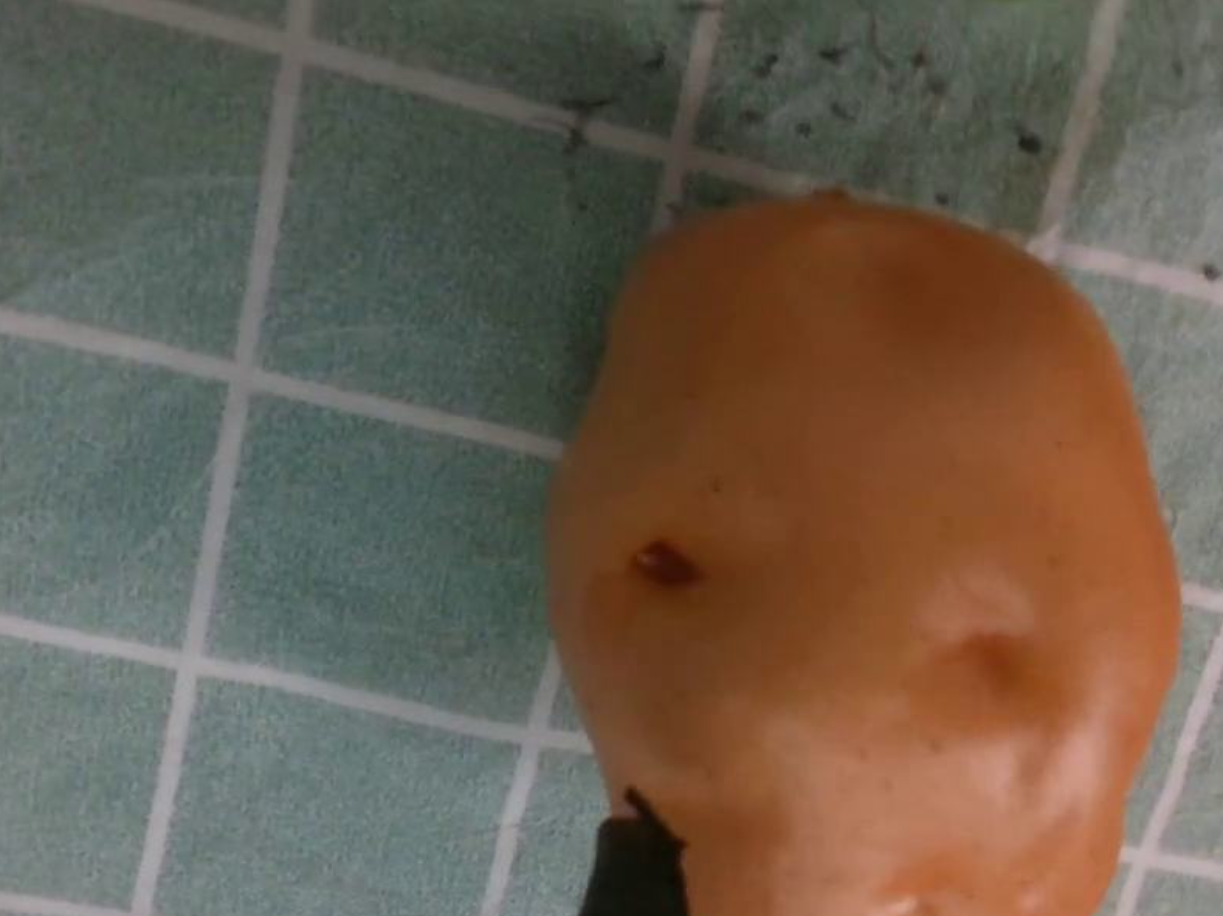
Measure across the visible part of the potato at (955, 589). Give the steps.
Real size ≈ 6.3 cm
Edge pixels: (572, 687), (1169, 535)
Size in the image = √((1169 - 572)² + (687 - 535)²) = 616 px
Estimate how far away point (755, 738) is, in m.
0.131
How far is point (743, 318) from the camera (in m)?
0.141
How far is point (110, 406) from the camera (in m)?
0.176
